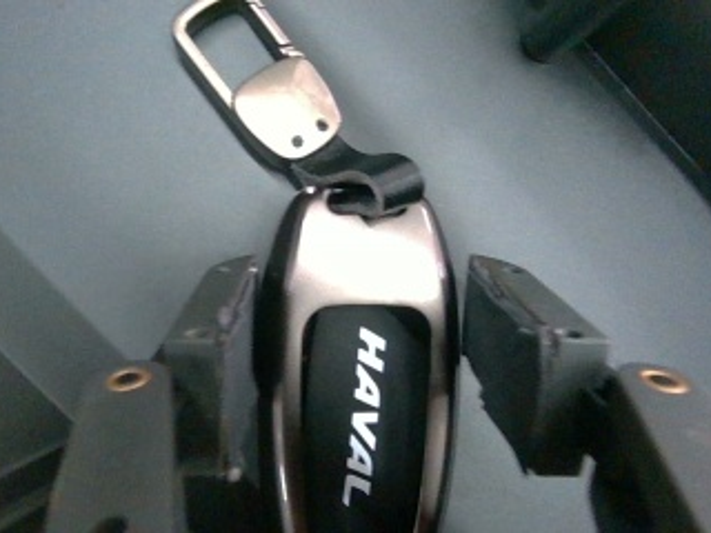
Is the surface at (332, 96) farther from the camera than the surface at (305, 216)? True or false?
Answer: true
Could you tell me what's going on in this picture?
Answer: A black and silver HAVAL car key fob lies between two dark gripper fingers. A short black strap joins it to a metal clip, and the surface behind is a plain blue-grey.
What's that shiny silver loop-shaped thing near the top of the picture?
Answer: A metal carabiner-style clip
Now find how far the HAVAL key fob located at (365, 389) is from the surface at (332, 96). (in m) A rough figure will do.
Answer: about 0.07 m
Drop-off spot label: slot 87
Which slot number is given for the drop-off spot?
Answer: The drop-off spot is slot 87.
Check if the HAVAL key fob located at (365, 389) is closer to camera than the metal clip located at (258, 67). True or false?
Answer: true
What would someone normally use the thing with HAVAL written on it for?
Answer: Unlocking and starting a car
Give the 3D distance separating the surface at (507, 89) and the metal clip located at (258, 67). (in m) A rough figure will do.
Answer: about 0.06 m
